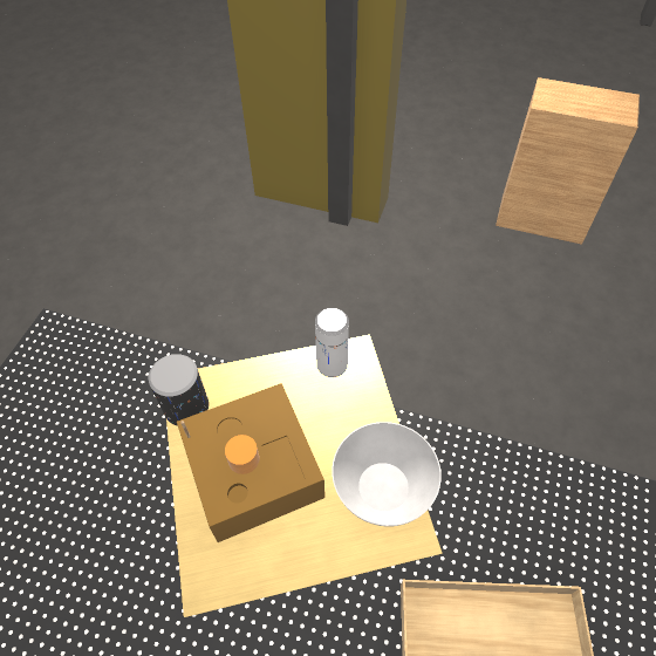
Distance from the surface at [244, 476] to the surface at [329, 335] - 243 millimeters
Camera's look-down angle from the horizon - 55 deg
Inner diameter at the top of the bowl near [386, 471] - 153 millimeters
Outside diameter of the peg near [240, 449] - 45 millimeters
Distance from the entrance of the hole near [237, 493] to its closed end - 9 millimeters
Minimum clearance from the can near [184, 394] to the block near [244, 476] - 23 millimeters
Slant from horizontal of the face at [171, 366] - 0 deg
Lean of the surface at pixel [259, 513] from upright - 0 deg
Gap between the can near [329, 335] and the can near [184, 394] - 190 millimeters
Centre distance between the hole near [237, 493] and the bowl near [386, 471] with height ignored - 212 millimeters
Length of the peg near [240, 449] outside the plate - 34 millimeters
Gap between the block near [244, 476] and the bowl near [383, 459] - 12 millimeters
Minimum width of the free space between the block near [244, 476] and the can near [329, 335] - 83 millimeters
